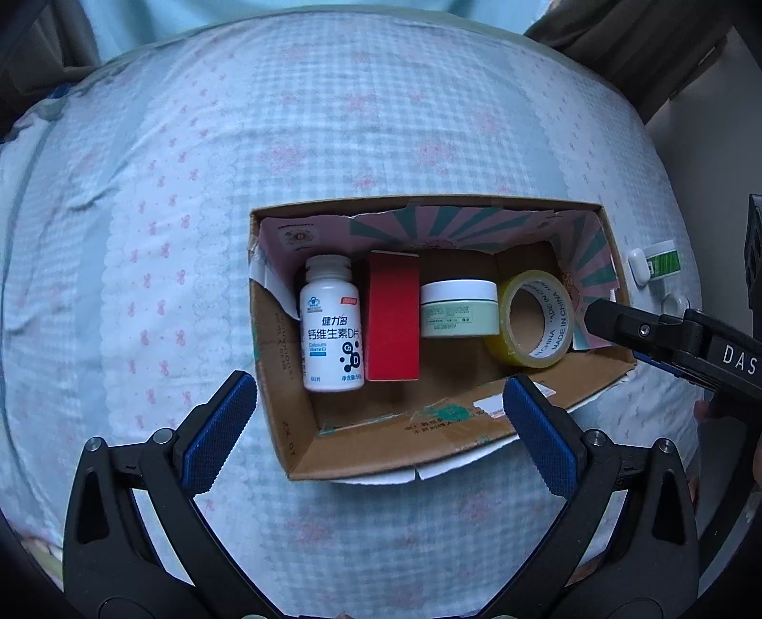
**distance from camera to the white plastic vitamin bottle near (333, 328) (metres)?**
0.208 metres.

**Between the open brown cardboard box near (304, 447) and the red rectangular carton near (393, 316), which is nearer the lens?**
The open brown cardboard box.

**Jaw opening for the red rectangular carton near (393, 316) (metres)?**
0.042 metres.

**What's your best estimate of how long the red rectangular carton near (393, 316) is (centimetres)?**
10.0 centimetres.

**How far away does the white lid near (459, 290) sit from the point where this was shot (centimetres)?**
21.4 centimetres.

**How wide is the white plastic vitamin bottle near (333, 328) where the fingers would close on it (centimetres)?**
4.6 centimetres.

